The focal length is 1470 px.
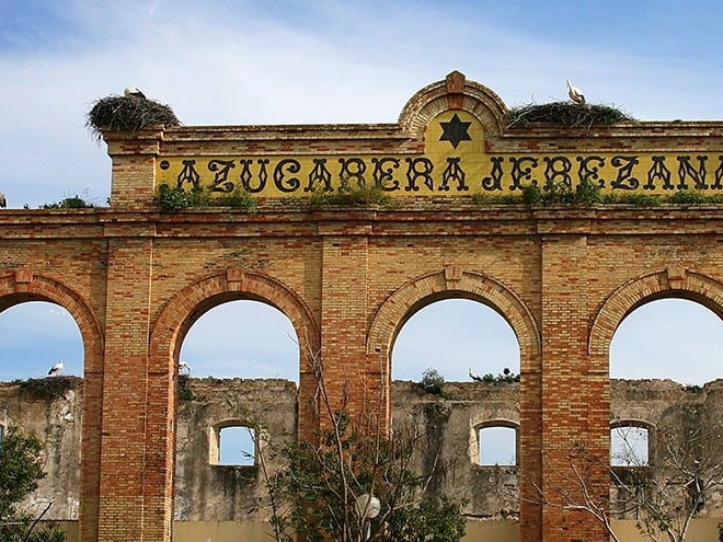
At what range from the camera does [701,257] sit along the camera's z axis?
959 inches

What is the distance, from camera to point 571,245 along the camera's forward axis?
2452cm

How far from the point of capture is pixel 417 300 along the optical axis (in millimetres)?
24821

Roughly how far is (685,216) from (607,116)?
2192 mm

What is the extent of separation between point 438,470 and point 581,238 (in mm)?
11950

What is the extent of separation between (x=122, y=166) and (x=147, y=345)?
3.22 m

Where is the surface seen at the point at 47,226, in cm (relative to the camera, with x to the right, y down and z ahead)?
(-541, -77, 2591)

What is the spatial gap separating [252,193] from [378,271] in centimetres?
267

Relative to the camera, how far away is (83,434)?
2526 cm

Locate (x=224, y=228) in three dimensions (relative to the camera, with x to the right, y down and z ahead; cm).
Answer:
(-235, -73, 2543)

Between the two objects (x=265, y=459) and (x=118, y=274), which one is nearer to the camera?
(x=118, y=274)

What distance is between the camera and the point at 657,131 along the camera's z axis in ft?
81.3

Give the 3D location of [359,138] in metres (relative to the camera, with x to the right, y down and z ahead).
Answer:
(-0.02, -2.28, 25.42)

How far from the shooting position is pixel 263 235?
25362 millimetres

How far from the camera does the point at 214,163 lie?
84.8 feet

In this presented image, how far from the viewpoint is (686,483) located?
20800mm

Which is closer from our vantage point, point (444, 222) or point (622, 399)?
point (444, 222)

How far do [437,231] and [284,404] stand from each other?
39.9ft

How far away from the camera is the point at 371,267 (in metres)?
25.0

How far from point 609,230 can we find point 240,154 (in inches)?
257

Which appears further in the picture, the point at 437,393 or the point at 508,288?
the point at 437,393
